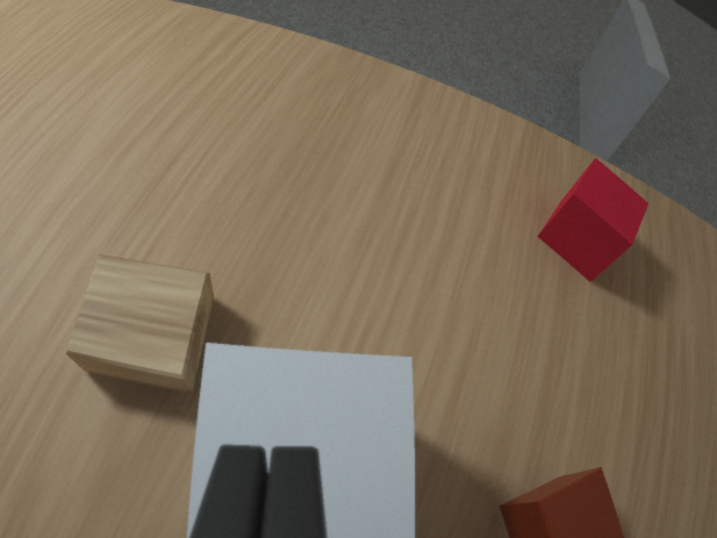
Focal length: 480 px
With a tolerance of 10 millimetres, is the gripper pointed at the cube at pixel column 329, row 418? No.
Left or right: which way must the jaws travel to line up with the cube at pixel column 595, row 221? Right.
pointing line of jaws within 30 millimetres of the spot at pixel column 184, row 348 No.
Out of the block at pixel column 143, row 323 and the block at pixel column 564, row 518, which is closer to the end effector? The block at pixel column 143, row 323.
